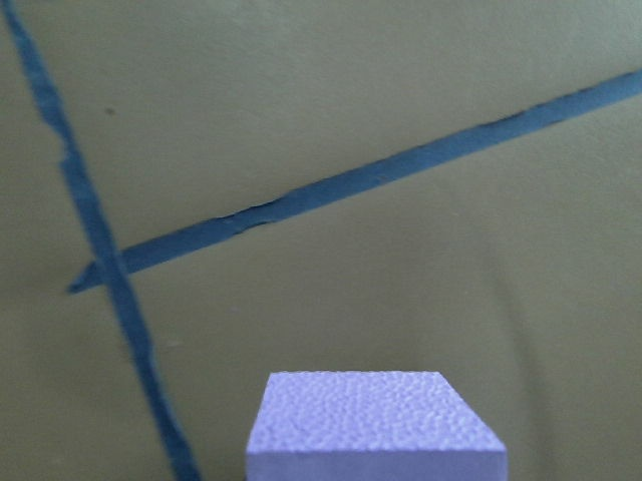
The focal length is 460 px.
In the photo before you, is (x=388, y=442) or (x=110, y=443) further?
(x=110, y=443)

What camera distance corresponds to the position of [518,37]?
0.618 ft

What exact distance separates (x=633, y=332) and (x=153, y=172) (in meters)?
0.203

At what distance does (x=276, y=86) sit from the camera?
18.4 centimetres

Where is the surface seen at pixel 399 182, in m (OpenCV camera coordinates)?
(0.031, -0.022, 0.183)

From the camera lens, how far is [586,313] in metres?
0.186

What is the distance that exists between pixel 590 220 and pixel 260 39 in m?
0.151

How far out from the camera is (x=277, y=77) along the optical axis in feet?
0.602

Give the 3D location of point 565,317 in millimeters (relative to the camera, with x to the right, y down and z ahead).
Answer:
(98, 31, 185)

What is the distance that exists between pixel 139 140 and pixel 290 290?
0.082 metres

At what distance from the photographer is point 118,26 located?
0.586 ft

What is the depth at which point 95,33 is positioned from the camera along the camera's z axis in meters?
0.178

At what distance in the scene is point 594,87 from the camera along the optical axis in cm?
19.1

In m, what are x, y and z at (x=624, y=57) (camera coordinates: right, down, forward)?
(0.127, -0.076, 0.192)

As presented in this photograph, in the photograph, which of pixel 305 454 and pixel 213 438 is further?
pixel 213 438

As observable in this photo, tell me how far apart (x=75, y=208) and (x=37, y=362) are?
59 millimetres

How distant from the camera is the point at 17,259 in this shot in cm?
17.2

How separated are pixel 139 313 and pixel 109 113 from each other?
78 mm

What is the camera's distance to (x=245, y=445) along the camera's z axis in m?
0.177

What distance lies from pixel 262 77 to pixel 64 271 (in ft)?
0.348
